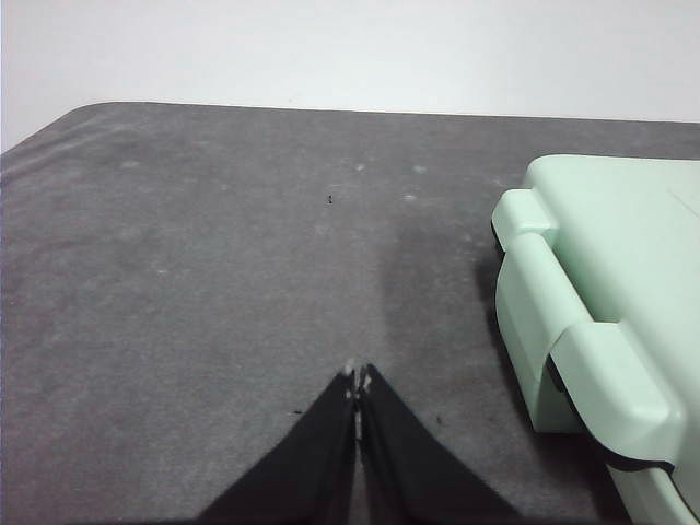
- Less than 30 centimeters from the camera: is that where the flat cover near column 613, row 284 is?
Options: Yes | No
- Yes
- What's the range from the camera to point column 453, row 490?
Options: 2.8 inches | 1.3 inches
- 2.8 inches
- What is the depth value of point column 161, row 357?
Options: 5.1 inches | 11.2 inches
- 11.2 inches
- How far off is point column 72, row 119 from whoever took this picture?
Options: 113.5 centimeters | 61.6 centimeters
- 61.6 centimeters
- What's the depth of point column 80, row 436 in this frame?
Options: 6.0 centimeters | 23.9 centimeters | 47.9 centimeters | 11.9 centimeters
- 23.9 centimeters
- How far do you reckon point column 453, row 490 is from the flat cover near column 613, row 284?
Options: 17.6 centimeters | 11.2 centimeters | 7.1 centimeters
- 17.6 centimeters
